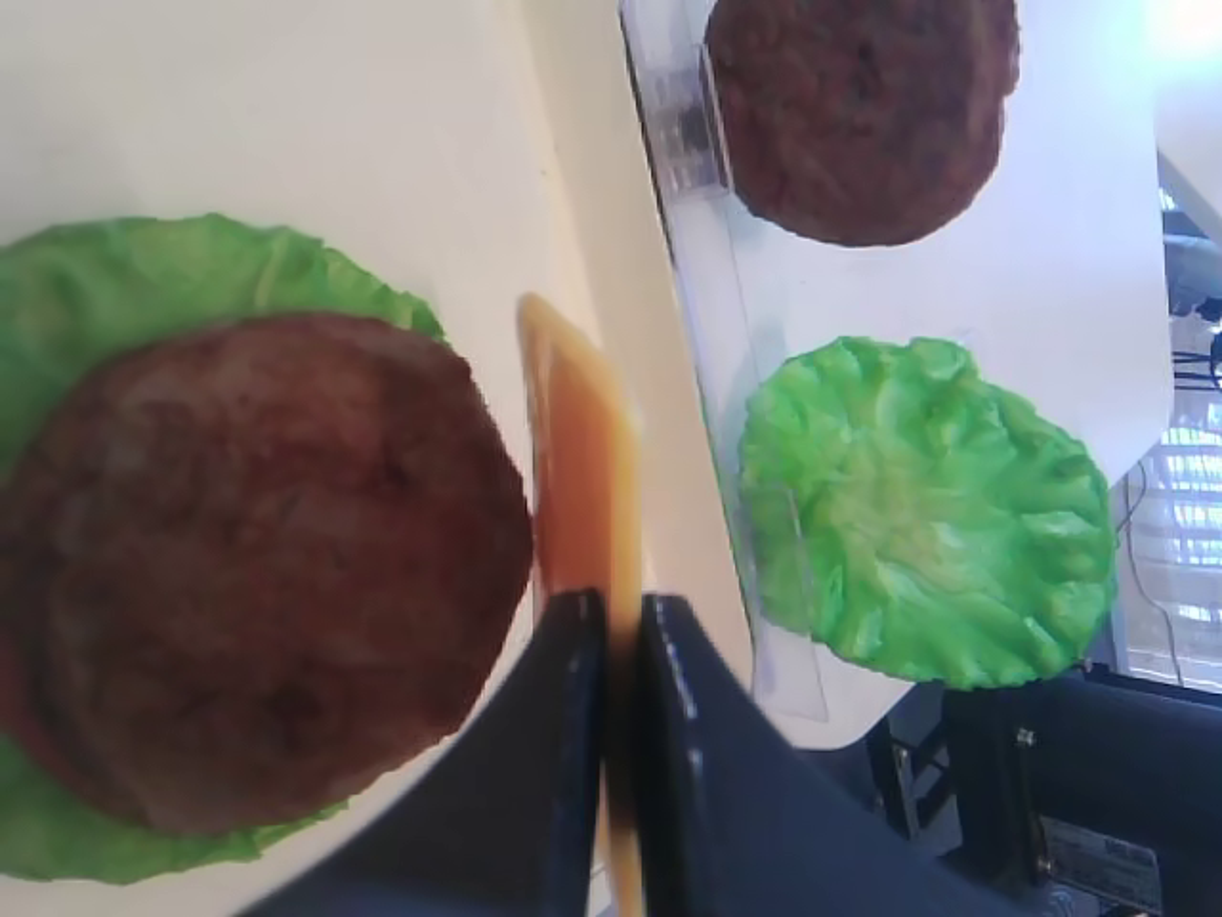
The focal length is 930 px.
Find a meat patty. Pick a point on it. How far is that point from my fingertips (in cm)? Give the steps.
Where the fingertips would meet: at (621, 633), depth ≈ 12.1 cm
Meat patty: at (264, 535), depth ≈ 15.8 cm
Forward = object depth − fingertip depth = 15.8 − 12.1 = 3.7 cm
Right of the fingertips ≈ -6.0 cm
Down from the fingertips ≈ -0.8 cm
Distance = √(forward² + right² + down²) = √(3.7² + (-6.0)² + (-0.8)²) = 7.1 cm
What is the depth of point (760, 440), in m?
0.300
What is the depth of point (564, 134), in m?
0.247
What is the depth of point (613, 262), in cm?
25.4
